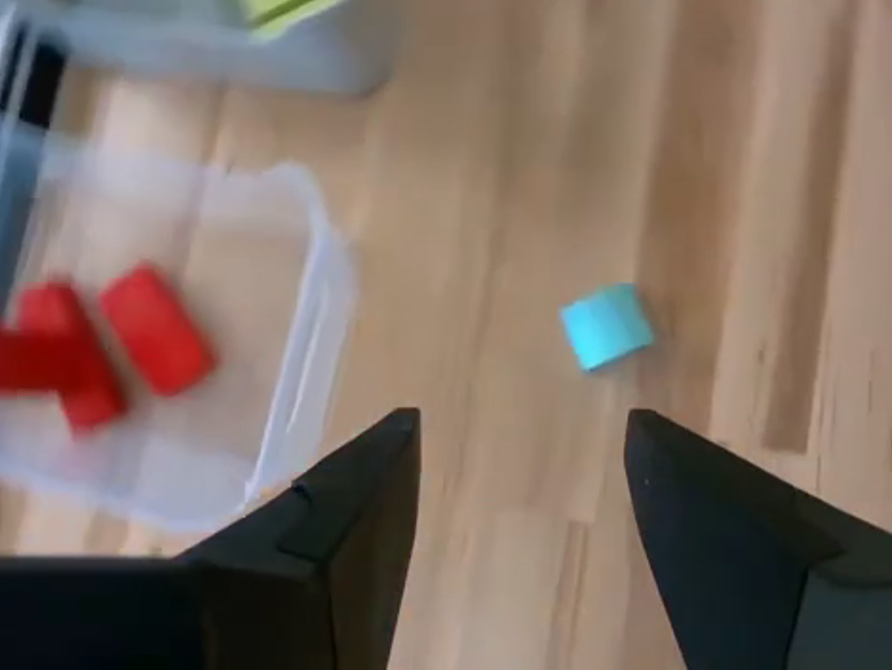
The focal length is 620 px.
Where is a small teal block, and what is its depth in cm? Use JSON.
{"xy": [607, 324], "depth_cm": 27.8}
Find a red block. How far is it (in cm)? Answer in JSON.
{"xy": [166, 347], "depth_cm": 29.2}
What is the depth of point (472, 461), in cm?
29.2
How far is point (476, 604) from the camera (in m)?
0.28
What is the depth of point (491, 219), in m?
0.30
